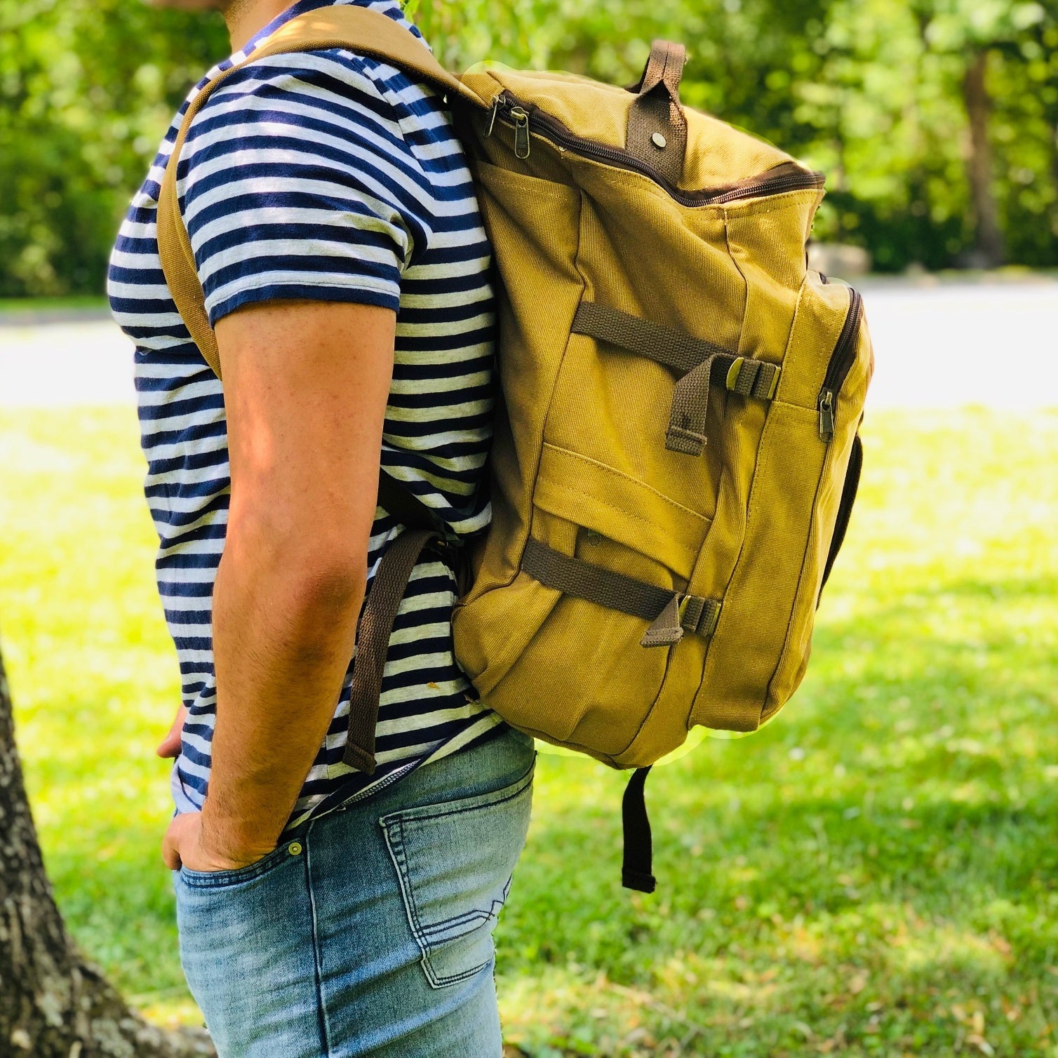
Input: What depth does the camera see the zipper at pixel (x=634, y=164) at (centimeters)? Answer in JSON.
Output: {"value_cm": 155.6}
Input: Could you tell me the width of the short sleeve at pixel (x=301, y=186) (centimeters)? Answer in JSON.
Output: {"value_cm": 17.7}
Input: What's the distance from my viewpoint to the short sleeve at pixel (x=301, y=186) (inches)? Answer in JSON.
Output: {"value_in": 55.7}
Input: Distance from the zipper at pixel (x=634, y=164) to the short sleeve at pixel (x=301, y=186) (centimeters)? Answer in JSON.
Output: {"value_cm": 28.5}
